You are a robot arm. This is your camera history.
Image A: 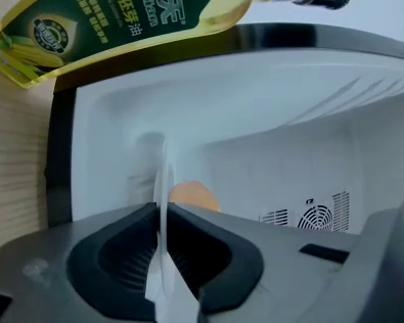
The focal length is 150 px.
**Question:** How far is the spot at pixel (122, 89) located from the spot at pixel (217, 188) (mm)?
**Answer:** 212 millimeters.

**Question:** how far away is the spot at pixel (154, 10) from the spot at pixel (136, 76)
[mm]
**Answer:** 32 millimeters.

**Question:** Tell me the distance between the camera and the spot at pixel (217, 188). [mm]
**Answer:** 250 millimeters.

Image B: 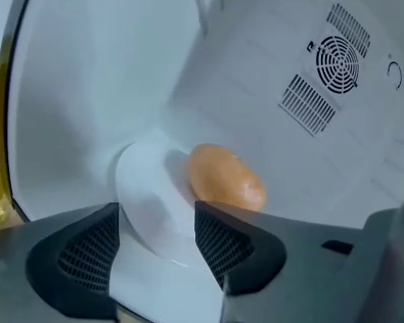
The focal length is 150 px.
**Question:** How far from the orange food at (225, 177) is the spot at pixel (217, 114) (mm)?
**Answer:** 104 millimeters.

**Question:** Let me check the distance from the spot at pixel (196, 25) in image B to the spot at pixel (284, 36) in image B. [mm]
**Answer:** 132 millimeters.

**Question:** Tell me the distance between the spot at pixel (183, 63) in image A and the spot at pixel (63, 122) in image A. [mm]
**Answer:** 70 millimeters.

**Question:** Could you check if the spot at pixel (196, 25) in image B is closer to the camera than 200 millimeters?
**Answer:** Yes.

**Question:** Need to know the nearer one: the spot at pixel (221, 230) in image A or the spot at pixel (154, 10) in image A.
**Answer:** The spot at pixel (154, 10) in image A.

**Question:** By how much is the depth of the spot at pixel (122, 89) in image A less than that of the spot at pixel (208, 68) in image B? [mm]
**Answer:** 119 millimeters.

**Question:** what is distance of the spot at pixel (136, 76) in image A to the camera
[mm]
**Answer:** 60 millimeters.

